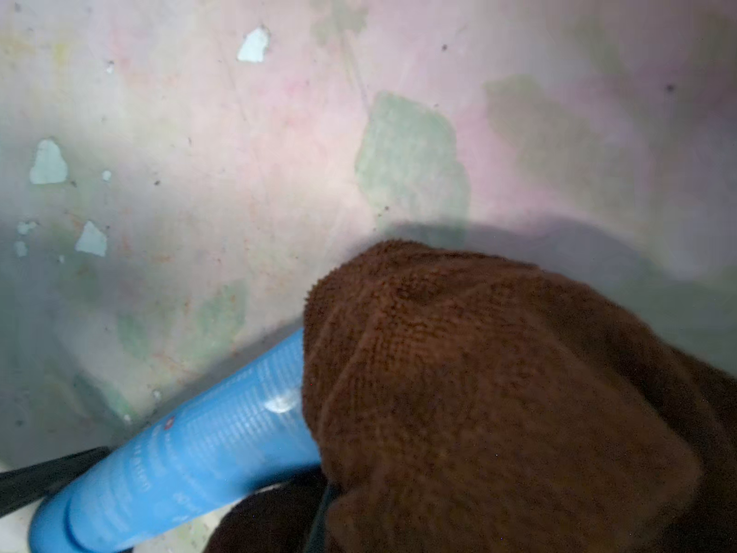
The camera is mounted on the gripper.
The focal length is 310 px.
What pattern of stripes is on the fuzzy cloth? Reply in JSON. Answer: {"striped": false, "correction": "The fuzzy cloth is plain, with no stripes."}
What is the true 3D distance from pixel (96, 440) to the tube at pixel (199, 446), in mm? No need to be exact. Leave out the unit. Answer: 76
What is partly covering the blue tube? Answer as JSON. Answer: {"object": "brown cloth", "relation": "partly covering", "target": "blue tube"}
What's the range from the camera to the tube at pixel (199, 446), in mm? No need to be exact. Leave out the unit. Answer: 97
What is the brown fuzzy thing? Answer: It is a brown cloth, like a towel.
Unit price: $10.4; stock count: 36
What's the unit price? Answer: It's $10.4.
